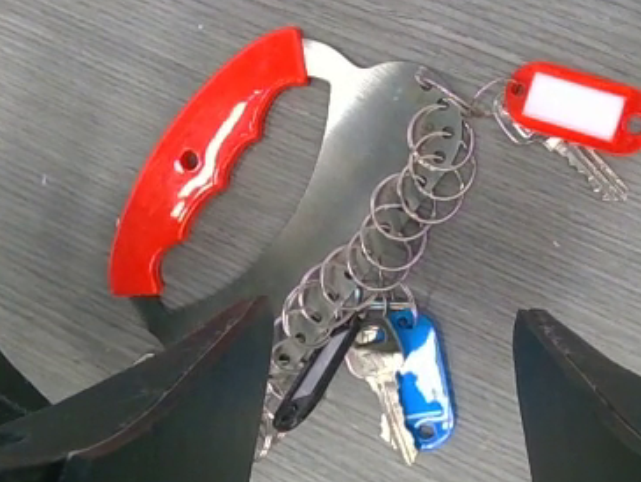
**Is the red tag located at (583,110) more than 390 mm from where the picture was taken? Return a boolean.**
False

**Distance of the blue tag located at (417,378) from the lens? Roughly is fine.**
233 mm

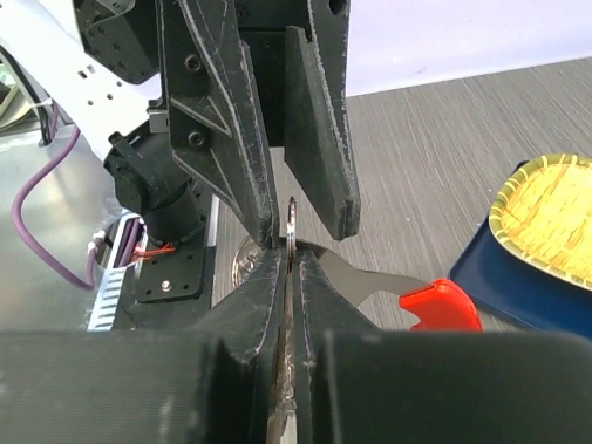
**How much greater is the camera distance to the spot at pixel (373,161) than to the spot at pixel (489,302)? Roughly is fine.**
161 mm

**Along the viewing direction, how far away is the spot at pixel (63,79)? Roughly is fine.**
400 mm

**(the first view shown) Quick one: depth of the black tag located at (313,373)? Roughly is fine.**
239 mm

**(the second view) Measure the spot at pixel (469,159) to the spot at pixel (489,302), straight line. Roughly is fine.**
204 mm

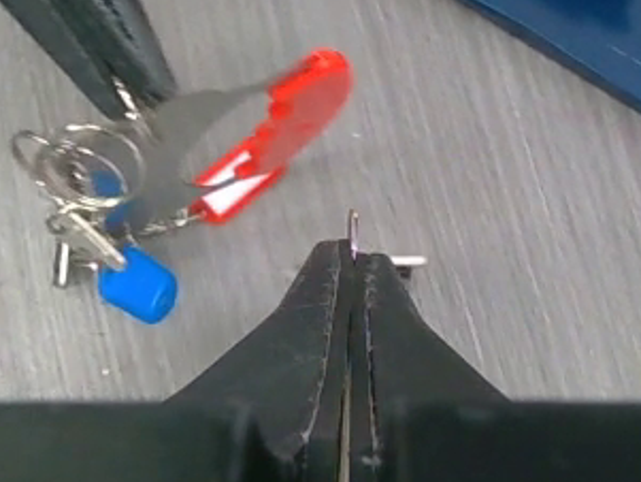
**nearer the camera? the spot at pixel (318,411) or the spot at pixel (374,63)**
The spot at pixel (318,411)

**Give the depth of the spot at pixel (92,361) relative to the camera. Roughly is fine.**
339 mm

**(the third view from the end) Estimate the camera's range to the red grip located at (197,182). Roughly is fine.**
247 mm

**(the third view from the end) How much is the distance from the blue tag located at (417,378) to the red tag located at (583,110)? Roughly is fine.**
104 mm

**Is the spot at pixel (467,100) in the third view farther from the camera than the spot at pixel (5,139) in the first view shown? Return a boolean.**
True

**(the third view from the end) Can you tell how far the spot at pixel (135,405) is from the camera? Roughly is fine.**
93 mm

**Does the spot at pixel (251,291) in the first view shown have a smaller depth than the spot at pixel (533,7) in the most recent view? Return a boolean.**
True

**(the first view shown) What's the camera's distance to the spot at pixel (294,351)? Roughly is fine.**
249 mm

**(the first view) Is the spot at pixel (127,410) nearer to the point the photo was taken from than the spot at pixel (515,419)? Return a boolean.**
True

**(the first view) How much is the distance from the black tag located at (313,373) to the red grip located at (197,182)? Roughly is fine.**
78 mm

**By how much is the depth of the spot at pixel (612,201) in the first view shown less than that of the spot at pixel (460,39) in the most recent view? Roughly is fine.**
177 mm

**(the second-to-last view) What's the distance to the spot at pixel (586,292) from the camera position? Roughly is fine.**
406 mm

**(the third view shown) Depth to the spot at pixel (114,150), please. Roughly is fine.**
193 mm

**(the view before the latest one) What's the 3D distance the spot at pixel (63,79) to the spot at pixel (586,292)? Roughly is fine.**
501 mm

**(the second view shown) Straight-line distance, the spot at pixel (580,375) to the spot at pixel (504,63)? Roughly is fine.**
810 mm

